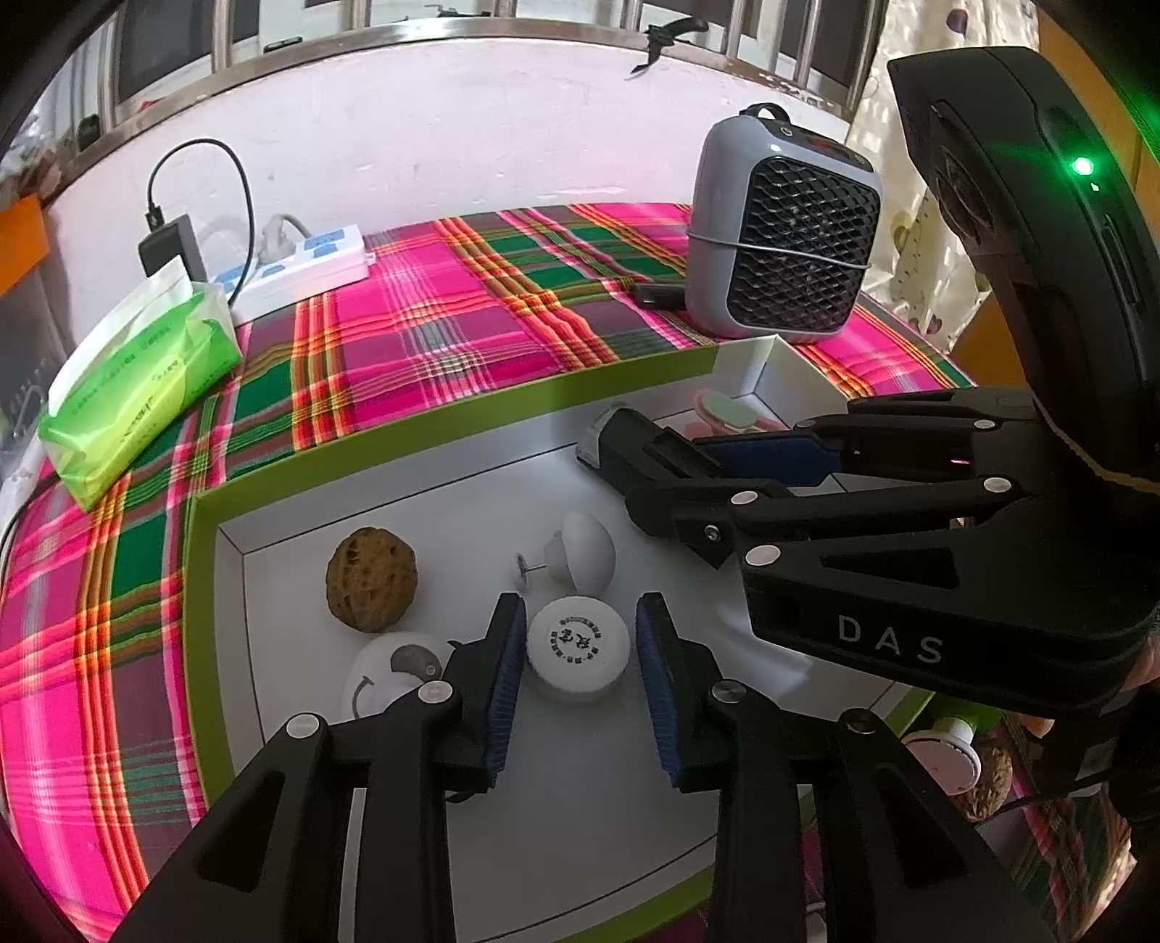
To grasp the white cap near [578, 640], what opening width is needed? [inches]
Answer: 1.0 in
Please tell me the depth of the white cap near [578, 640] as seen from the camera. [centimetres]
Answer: 10.7 cm
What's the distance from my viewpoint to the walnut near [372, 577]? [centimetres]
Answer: 10.8 cm
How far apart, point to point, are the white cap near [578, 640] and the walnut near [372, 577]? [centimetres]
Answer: 5.7 cm
